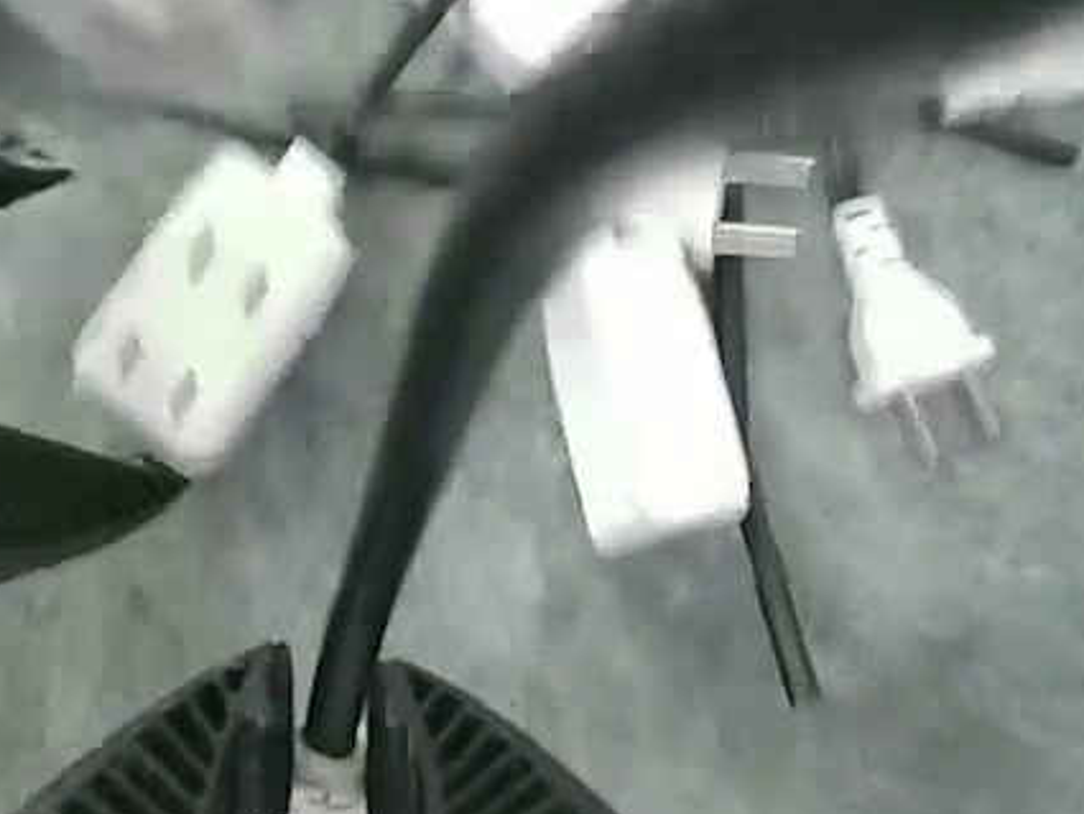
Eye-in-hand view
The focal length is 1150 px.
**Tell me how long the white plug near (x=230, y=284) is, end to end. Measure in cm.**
6.7 centimeters.

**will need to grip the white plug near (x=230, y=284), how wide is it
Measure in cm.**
Something like 3.4 centimeters.

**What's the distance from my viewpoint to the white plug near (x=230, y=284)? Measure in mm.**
213 millimeters, roughly.

